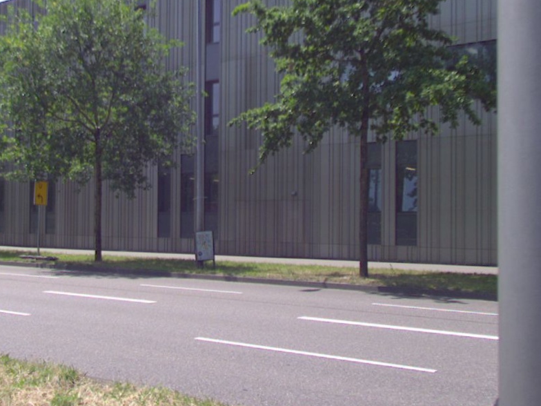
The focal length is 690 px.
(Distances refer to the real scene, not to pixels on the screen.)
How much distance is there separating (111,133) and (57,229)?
31.0 feet

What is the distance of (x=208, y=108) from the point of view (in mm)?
29983

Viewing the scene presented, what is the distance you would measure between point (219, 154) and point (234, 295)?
50.0ft

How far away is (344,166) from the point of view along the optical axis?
26.5 m

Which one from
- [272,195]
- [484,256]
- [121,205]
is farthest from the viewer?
[121,205]

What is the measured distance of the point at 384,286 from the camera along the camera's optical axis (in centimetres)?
1684

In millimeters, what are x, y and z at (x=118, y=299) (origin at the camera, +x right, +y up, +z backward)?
(-2927, -1815, -13026)

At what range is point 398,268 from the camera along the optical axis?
21.8 meters

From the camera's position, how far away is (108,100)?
25332mm

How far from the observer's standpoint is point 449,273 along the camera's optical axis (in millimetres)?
20867

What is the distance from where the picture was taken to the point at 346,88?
2020 cm

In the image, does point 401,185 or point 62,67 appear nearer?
point 62,67

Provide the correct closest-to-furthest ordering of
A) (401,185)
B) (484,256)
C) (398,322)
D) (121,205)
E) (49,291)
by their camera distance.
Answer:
(398,322), (49,291), (484,256), (401,185), (121,205)

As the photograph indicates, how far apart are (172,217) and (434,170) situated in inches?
456

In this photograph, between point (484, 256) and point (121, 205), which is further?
point (121, 205)

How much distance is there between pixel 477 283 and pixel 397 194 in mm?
8308

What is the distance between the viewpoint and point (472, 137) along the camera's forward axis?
952 inches

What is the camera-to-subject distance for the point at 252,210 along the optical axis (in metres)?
28.3

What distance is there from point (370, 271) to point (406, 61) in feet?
22.4

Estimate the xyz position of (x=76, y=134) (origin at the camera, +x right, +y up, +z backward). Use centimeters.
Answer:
(-668, 228, -2318)

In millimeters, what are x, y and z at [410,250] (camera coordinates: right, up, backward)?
(4833, -1610, -25140)

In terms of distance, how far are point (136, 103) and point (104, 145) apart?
8.00 ft

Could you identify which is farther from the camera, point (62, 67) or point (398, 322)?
point (62, 67)
